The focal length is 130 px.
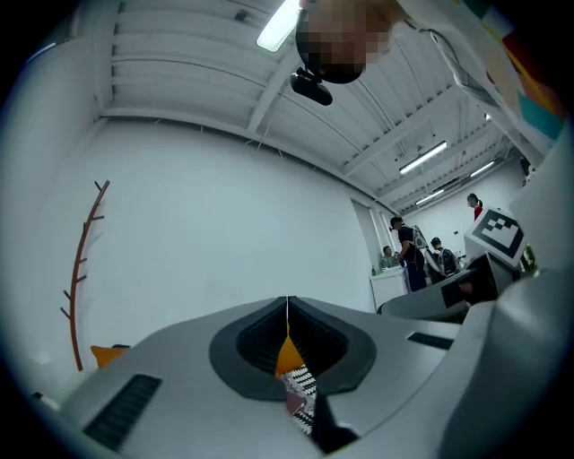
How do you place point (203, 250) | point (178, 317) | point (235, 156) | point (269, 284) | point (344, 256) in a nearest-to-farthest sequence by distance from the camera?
1. point (178, 317)
2. point (203, 250)
3. point (269, 284)
4. point (235, 156)
5. point (344, 256)

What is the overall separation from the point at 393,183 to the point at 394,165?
0.83m

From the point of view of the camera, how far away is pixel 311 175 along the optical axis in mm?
2035

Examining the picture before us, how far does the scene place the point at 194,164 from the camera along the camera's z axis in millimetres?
1041

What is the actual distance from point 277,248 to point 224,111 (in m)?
1.66

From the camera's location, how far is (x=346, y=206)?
2328 millimetres

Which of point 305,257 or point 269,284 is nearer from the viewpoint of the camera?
point 269,284

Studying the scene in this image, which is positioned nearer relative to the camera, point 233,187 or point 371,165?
point 233,187

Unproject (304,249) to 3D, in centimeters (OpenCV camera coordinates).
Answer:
(19.2, 20.5, 140.4)

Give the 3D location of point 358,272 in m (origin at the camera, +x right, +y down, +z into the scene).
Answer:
(1.065, 0.633, 1.817)

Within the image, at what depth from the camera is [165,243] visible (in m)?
0.73

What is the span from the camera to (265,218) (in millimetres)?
1272

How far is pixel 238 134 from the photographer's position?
4.905 ft

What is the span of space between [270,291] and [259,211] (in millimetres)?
730

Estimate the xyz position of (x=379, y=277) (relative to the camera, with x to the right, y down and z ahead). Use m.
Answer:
(1.440, 0.729, 1.784)

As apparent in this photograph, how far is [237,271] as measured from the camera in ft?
3.14

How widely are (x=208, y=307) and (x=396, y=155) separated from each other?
12.243 feet

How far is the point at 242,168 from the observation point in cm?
133.9

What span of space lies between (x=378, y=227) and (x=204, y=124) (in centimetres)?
427.1

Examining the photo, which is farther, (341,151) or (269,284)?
(341,151)

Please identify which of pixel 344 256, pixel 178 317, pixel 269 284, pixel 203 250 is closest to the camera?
pixel 178 317

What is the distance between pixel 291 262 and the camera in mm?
1254

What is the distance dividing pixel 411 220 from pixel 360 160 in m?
4.68
